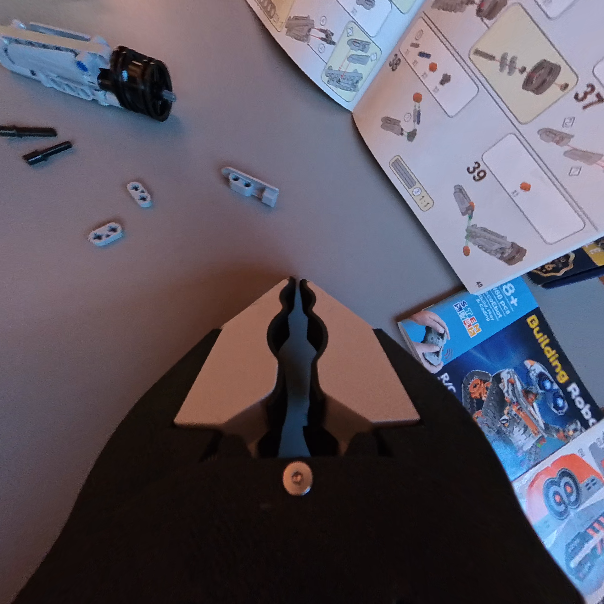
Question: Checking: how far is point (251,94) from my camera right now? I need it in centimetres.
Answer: ~19.4 centimetres

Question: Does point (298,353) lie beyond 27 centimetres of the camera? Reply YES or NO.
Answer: NO

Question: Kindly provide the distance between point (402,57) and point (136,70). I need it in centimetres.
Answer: ~17.1 centimetres

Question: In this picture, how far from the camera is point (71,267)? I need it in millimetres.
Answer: ~128 millimetres

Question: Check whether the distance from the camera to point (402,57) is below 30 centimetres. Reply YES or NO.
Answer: YES

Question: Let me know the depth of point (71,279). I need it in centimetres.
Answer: ~12.7 centimetres

